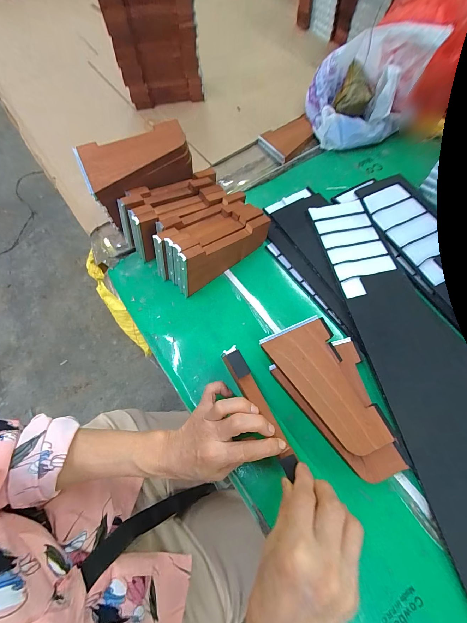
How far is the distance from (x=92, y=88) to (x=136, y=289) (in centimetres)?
71.9

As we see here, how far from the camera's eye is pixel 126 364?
1043mm

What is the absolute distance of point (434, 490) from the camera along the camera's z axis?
0.28 m

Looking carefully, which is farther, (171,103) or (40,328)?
(40,328)

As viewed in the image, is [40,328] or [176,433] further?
[40,328]

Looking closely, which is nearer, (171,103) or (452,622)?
(452,622)

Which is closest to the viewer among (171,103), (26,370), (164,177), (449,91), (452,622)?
(452,622)

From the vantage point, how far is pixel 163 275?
403 mm

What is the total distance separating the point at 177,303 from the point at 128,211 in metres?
0.14

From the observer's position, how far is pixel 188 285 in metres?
0.37

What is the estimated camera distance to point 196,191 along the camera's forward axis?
424mm

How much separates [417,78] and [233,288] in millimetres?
502

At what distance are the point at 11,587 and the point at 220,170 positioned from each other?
564 mm

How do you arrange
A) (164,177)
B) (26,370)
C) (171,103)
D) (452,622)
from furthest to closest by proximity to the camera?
(26,370) > (171,103) > (164,177) > (452,622)

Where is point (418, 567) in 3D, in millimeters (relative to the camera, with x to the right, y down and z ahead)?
(185, 257, 259)

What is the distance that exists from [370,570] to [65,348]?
3.846 ft

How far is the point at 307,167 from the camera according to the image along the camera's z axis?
0.51 m

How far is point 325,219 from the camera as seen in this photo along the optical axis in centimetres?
42.2

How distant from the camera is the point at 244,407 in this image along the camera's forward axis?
0.26m

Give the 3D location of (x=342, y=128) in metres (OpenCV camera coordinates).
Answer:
(0.206, -0.345, 0.499)

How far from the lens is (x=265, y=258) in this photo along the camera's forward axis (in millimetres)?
424

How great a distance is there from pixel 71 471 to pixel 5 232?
1584 mm

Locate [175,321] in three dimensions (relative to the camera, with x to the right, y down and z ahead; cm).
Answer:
(-8.3, 1.5, 37.9)
